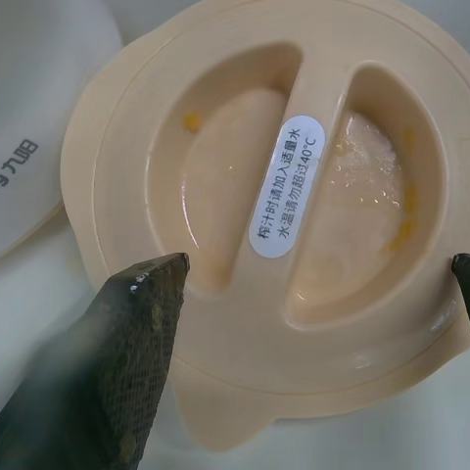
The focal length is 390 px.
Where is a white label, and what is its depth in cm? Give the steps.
Position in the image: (287, 187)
Edge pixels: (264, 257), (309, 116)
Size in the image = √((309 - 264)² + (257 - 116)²) = 148 px
True size ≈ 4.0 cm
Distance from the camera = focal length × true size / size in the image = 390 × 4.0 / 148 = 10.5 cm
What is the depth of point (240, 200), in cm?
11.6
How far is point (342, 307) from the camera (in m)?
0.104
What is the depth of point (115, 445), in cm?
6.0
